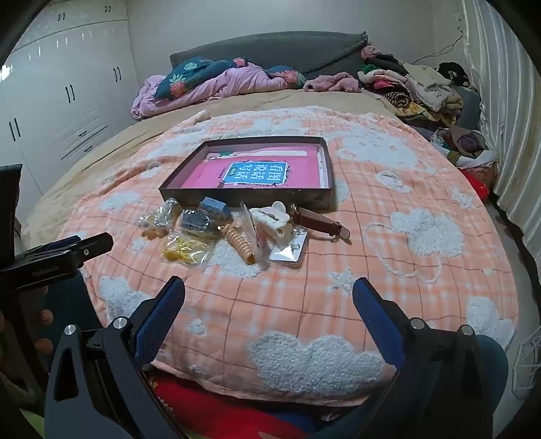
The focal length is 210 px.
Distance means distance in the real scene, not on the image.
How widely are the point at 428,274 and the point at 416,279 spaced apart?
1.01 inches

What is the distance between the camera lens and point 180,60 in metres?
1.718

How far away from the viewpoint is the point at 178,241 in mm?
296

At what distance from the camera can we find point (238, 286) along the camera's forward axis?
240 mm

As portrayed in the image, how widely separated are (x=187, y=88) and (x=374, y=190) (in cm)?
161.7

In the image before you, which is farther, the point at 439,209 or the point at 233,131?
the point at 233,131

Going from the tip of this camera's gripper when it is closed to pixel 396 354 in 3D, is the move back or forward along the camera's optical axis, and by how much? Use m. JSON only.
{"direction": "back", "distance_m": 0.072}

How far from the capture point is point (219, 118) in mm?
836

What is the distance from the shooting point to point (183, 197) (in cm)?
34.4

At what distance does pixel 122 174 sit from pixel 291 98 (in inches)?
39.45

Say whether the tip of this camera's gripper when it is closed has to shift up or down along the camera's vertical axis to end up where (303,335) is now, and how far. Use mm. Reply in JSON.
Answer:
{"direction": "down", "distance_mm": 84}

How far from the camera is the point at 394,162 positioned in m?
0.414

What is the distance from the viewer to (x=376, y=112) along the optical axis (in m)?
0.794

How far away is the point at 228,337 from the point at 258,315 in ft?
0.142

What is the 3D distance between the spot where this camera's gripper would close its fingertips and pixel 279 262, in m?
0.134

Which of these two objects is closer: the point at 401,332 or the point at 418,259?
the point at 401,332

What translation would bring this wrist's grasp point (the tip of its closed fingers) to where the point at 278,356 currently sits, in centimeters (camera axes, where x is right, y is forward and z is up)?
(0.9, 5.7, -10.5)

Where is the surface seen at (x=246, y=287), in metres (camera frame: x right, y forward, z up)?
(-0.026, 0.239, -0.078)

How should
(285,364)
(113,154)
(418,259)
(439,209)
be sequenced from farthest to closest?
1. (113,154)
2. (439,209)
3. (418,259)
4. (285,364)

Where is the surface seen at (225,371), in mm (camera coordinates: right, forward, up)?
(-51, 193, -175)

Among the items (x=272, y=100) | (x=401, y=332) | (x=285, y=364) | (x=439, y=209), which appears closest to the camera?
(x=401, y=332)

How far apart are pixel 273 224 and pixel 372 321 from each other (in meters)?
0.186

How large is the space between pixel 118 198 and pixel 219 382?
0.468 metres

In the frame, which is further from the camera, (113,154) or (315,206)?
(113,154)

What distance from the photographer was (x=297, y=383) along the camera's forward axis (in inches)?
6.82

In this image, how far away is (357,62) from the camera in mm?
1441

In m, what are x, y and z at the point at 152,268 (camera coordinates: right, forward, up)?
(-0.173, 0.269, -0.070)
